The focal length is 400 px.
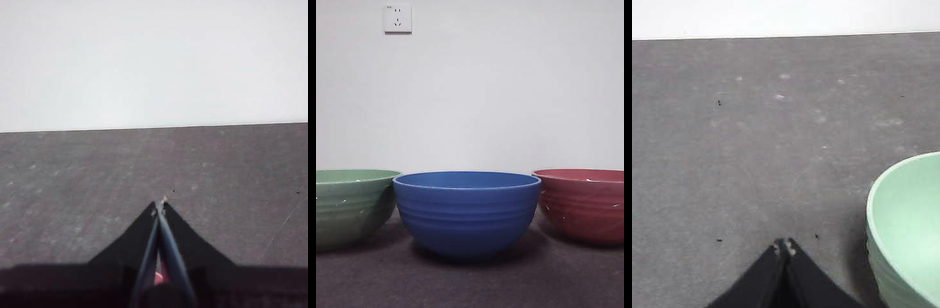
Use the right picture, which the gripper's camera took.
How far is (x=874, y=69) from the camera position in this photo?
2.049ft

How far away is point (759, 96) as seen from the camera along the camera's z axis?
0.533 m

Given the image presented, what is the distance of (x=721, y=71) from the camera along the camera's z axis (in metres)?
0.610

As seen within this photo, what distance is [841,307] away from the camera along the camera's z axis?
3.38 inches

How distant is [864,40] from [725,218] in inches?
21.25

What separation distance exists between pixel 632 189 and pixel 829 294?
30.1cm

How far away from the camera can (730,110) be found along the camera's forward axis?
49.9 cm

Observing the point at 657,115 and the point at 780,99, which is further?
the point at 780,99

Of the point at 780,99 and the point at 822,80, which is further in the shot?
the point at 822,80

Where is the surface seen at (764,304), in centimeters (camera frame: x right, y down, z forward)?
(-0.5, 3.3, 8.8)

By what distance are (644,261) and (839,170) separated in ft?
0.630

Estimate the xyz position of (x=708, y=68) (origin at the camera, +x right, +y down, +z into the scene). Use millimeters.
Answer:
(-119, -131, 625)

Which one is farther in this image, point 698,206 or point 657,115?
point 657,115

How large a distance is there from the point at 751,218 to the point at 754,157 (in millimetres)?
94

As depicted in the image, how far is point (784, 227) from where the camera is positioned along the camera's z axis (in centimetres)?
31.6

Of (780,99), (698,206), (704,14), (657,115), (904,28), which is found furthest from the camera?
(904,28)

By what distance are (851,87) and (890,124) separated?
117mm

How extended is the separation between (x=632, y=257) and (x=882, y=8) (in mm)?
670

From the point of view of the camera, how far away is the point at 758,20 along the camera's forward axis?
2.485 ft

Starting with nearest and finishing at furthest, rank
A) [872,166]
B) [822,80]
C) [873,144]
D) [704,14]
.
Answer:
[872,166] → [873,144] → [822,80] → [704,14]

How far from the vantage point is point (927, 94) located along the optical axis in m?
0.548

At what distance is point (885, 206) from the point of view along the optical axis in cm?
24.2

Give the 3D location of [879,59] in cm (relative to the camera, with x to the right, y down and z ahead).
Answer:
(15.2, -15.3, 66.6)
